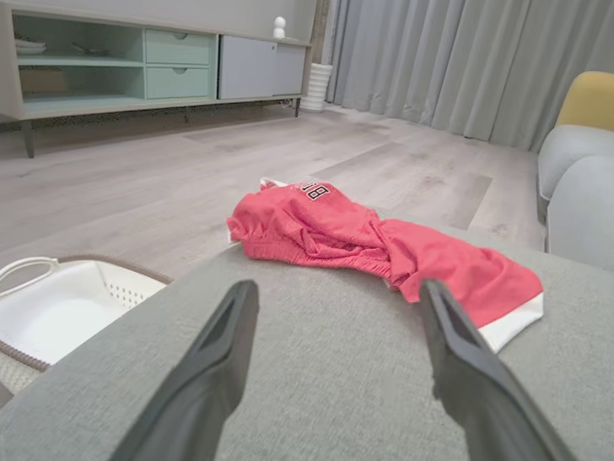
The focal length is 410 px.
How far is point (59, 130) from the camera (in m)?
1.810
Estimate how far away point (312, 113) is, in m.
3.268
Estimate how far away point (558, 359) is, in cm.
28.7
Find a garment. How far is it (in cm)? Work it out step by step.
Position in the image: (296, 223)
Endpoints: (241, 201), (541, 316)
Apparent size = sqrt((541 - 241)^2 + (316 - 201)^2) = 321 px
True size ≈ 28.0 cm
Depth = focal length * true size / apparent size = 410 * 28.0 / 321 = 35.8 cm
